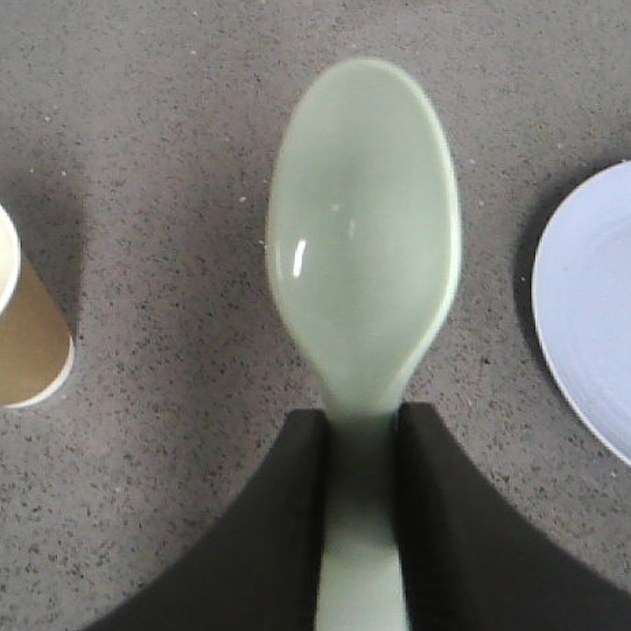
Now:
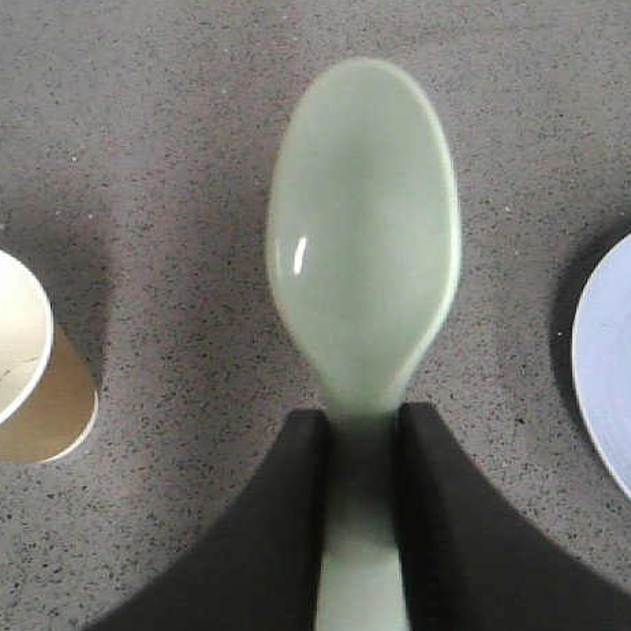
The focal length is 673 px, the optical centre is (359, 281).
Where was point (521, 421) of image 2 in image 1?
[486, 361]
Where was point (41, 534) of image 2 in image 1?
[20, 475]
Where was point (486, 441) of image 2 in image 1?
[453, 381]
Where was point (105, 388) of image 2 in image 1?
[81, 336]
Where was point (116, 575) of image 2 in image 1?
[94, 512]
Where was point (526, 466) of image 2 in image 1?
[491, 403]
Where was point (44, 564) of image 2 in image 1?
[23, 503]
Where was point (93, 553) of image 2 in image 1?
[71, 492]
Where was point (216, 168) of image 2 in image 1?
[186, 126]
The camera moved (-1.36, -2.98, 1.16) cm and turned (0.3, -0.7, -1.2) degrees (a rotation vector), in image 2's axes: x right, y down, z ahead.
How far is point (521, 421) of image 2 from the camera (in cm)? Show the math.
Same point in image 1: (486, 361)
Lens distortion: small
Without the rotation = (486, 361) rotated by (-0.3, 0.7, 1.2) degrees = (493, 368)
Disparity in y = 368 - 421 = -53 px
Pixels from centre = 368 - 281 = 87 px
Depth = (focal length · move down - pixels from centre · move ahead) / disparity = (673 · (-2.98) - 87 · 1.16) / (-53) = (-2005.54 - 100.92) / (-53) = -2106.46 / (-53) = 39.7 cm
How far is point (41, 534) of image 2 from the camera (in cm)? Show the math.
Same point in image 1: (20, 475)
Lens distortion: small
Without the rotation = (20, 475) rotated by (-0.3, 0.7, 1.2) degrees = (26, 471)
Disparity in y = 471 - 534 = -63 px
Pixels from centre = 471 - 281 = 190 px
Depth = (focal length · move down - pixels from centre · move ahead) / disparity = (673 · (-2.98) - 190 · 1.16) / (-63) = (-2005.54 - 220.4) / (-63) = -2225.94 / (-63) = 35.3 cm
